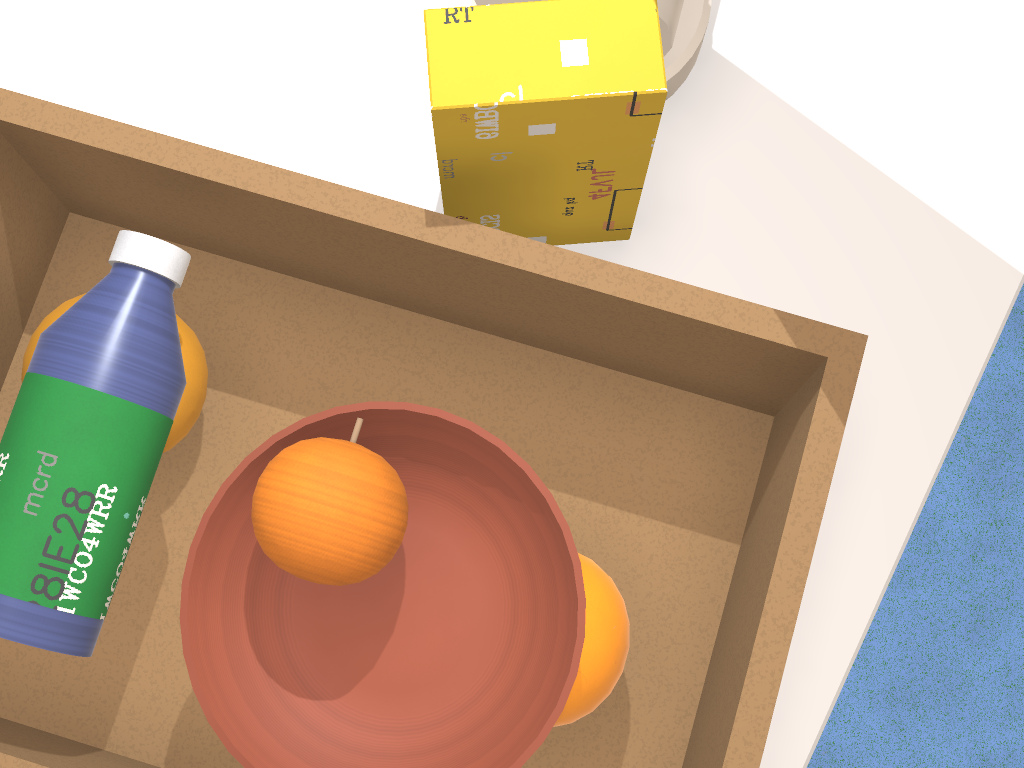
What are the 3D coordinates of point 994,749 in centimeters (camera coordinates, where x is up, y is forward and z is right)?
(-36.0, 142.3, 47.5)

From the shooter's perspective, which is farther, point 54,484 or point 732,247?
point 732,247

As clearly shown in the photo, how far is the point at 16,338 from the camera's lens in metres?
0.684

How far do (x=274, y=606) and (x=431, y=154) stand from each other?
24.5 cm

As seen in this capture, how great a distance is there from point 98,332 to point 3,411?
15.7cm

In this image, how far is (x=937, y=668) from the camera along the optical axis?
1440mm

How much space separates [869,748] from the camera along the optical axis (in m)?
1.423

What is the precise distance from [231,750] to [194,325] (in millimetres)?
219

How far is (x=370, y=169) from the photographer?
0.712m

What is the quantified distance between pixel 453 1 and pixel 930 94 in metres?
0.244

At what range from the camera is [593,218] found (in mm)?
668

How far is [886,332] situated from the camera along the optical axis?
0.694 m

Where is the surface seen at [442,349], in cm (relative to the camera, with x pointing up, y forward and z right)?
(1.6, 68.9, -3.3)

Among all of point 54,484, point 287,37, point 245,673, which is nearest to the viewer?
point 54,484

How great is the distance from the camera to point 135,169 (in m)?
0.600

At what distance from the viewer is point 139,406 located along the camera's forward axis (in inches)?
21.79

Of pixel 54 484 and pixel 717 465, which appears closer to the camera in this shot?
pixel 54 484

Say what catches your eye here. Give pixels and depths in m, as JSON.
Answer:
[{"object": "box", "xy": [546, 114], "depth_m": 0.547}]
